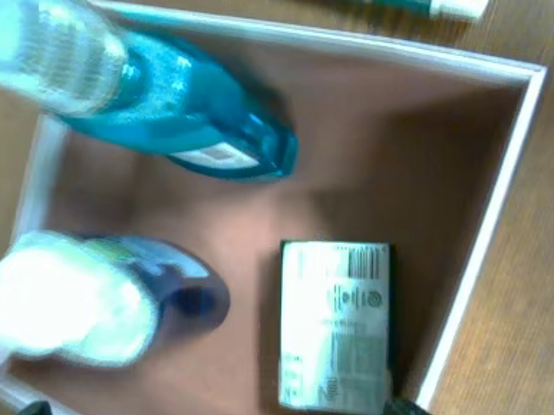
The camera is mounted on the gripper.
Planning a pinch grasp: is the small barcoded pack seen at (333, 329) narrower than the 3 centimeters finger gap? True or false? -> False.
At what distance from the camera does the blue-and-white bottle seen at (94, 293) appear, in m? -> Looks like 0.188 meters.
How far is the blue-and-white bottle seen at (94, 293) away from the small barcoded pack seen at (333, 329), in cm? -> approx 12.0 centimeters
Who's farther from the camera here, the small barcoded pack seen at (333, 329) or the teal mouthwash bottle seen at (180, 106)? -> the small barcoded pack
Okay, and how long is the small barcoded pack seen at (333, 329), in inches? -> It comes to about 3.4 inches.
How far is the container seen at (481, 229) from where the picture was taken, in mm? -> 155 millimeters, roughly.
